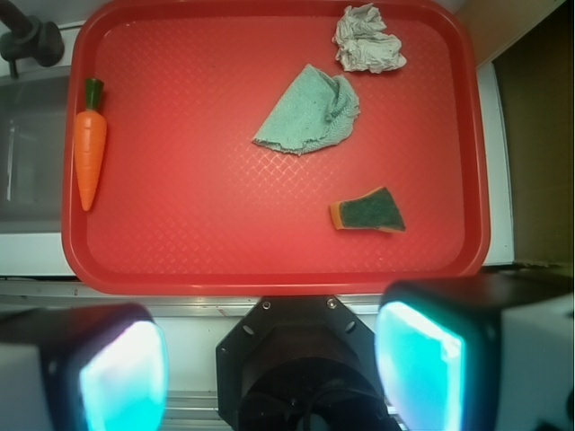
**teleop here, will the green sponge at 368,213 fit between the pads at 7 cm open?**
Yes

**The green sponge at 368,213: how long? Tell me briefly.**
Looks like 6.0 cm.

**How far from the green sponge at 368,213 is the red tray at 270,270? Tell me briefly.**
About 10.5 cm, straight-line.

